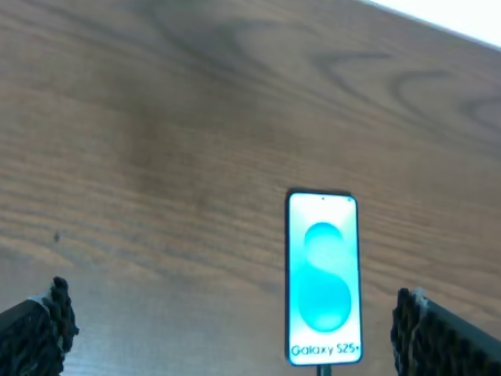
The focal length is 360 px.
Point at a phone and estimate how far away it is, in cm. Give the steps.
Location: (324, 276)
Opposite edges: (324, 191), (324, 363)
Apparent size = 363 - 191 = 172 px
Real size ≈ 15.7 cm
Distance from the camera = focal length * real size / apparent size = 360 * 15.7 / 172 = 32.9 cm
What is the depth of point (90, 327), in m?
0.284
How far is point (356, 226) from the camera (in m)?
0.355
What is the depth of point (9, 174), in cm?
28.9
